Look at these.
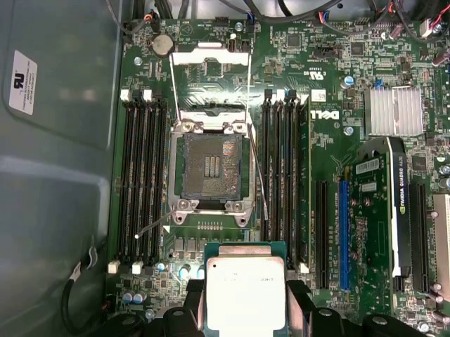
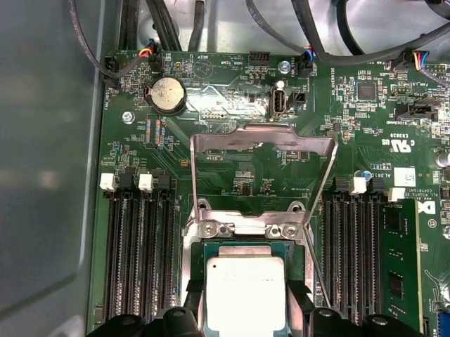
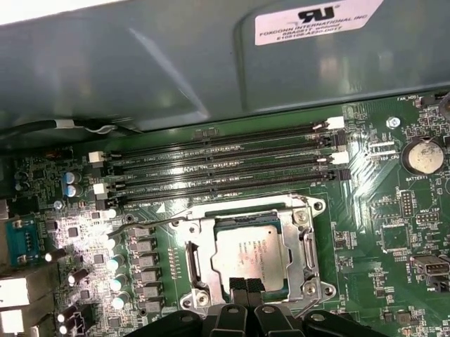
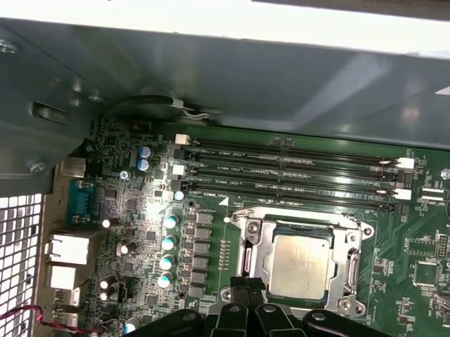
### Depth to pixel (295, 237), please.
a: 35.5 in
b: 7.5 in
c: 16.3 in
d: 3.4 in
b: 7.5 in

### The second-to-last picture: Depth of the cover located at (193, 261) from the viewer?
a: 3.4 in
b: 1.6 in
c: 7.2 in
c: 7.2 in

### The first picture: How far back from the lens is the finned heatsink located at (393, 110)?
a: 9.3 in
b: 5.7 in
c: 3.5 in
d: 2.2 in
a: 9.3 in

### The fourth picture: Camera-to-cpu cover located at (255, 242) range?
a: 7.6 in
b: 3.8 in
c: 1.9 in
a: 7.6 in

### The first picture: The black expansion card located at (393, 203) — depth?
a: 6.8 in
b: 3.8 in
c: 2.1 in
a: 6.8 in

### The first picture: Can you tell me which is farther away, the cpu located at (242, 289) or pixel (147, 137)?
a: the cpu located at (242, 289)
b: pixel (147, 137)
b: pixel (147, 137)

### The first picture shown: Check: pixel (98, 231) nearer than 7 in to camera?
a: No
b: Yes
a: No

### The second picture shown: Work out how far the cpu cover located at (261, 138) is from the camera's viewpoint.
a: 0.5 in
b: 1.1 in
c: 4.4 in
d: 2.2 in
c: 4.4 in

